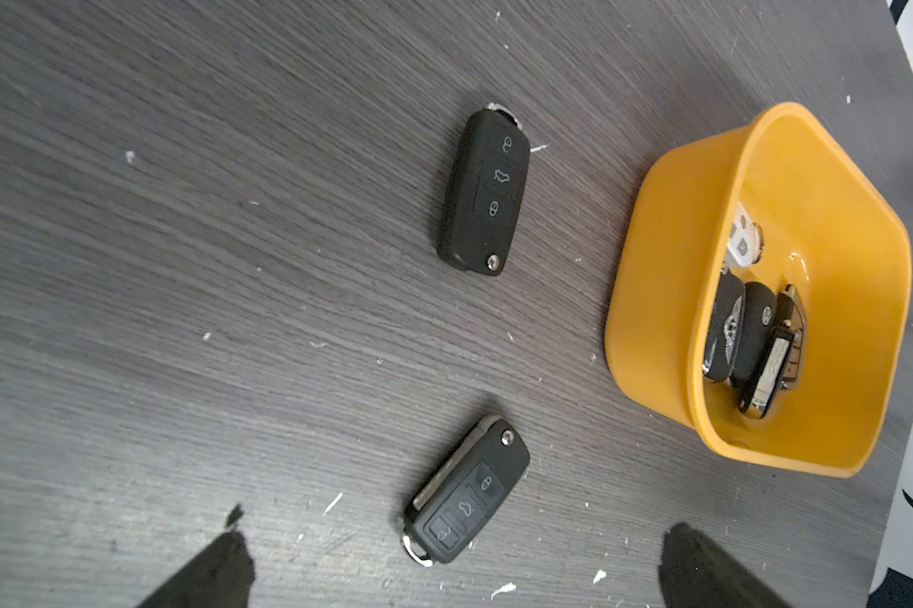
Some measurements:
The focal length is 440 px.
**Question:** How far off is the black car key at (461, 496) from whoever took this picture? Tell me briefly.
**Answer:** Depth: 0.194 m.

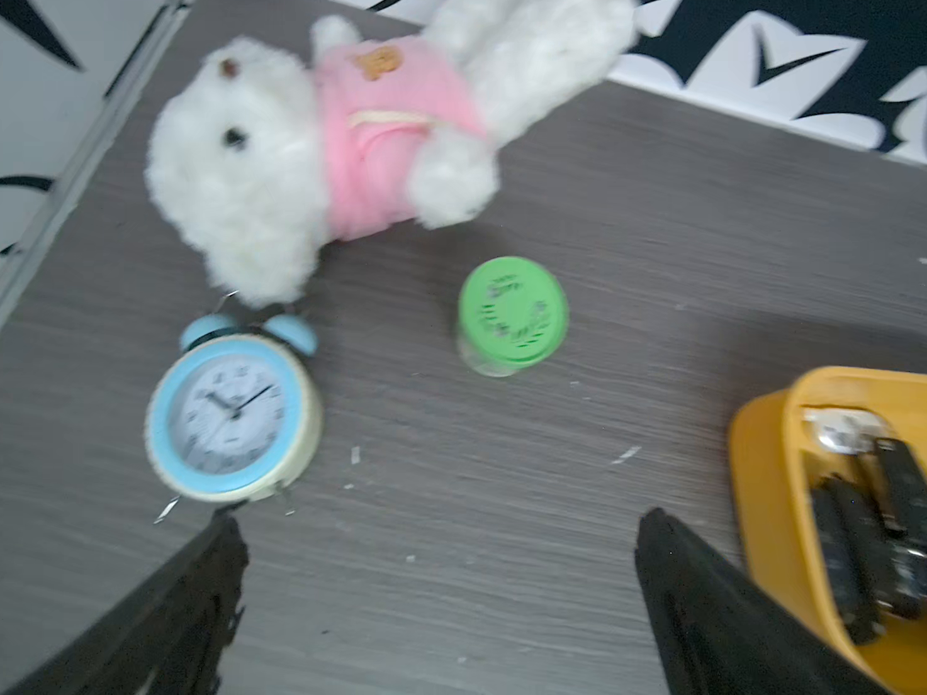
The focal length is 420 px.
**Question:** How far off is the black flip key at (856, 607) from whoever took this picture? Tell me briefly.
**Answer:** Depth: 0.256 m.

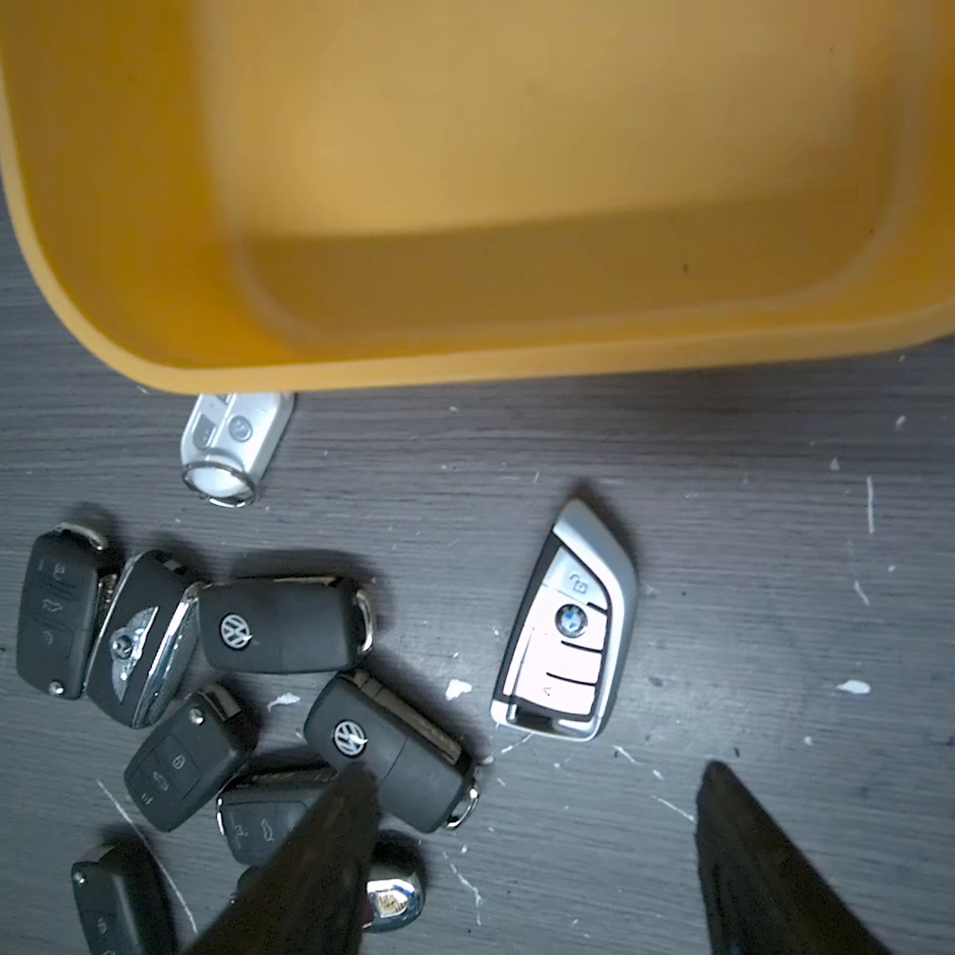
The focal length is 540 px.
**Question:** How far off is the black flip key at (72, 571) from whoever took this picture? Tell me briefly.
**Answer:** Depth: 0.214 m.

